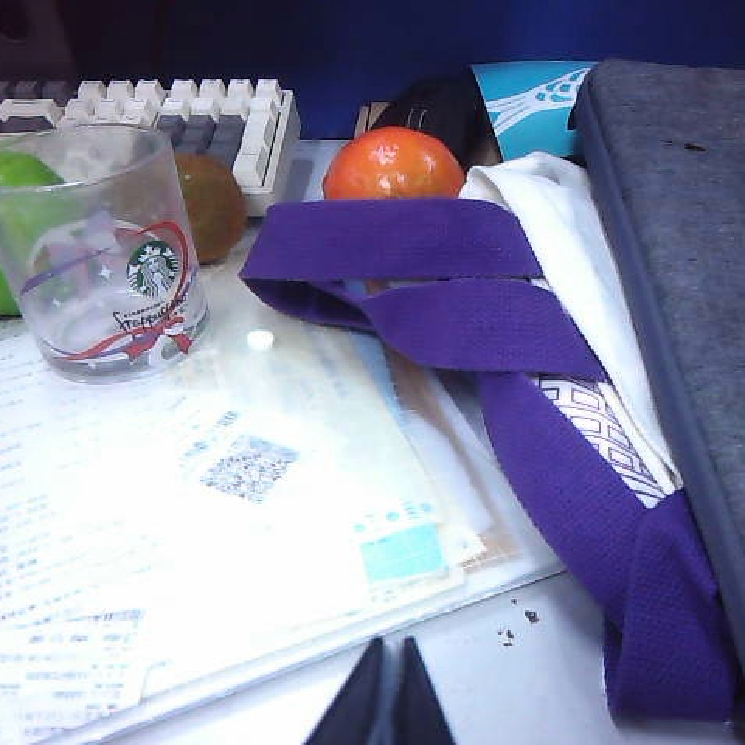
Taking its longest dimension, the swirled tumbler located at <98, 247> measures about 11 centimetres.
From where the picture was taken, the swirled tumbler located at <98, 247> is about 27 centimetres away.
